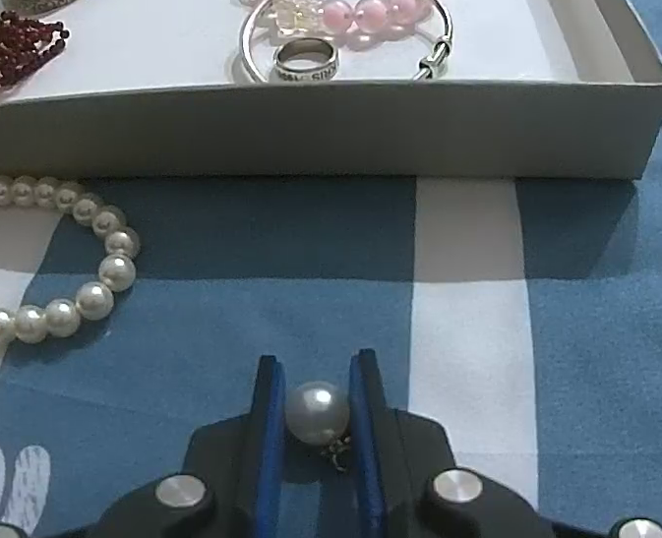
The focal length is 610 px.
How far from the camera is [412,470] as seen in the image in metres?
0.085

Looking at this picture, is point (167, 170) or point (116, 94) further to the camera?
point (167, 170)

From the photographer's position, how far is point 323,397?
0.398 feet

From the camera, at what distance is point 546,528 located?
7.1 cm

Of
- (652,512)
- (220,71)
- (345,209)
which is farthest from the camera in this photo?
(220,71)

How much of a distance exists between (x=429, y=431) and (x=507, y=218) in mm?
78

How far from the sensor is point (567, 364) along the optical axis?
0.421ft

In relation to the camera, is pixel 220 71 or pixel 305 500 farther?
pixel 220 71

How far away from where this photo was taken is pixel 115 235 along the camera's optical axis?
15.1 cm

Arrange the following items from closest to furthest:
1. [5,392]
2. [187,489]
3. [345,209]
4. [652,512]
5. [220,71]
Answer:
[187,489] → [652,512] → [5,392] → [345,209] → [220,71]

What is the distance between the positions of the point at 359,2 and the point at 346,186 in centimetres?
8.0

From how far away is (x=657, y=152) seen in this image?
16.3 cm

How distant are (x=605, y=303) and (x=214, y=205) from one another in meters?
0.105

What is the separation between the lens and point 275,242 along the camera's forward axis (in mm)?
155

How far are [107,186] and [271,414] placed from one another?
0.103 m

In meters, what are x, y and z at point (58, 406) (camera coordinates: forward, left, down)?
(0.131, 0.064, 0.034)

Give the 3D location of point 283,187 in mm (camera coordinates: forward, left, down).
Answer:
(165, 13, -22)

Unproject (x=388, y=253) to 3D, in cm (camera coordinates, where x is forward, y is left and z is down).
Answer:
(15.0, -1.4, -0.4)

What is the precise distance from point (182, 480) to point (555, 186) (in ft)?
0.412

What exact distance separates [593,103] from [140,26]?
17.7 centimetres

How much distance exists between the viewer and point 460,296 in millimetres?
141

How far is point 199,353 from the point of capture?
0.138 metres

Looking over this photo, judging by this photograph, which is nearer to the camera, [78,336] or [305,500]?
[305,500]
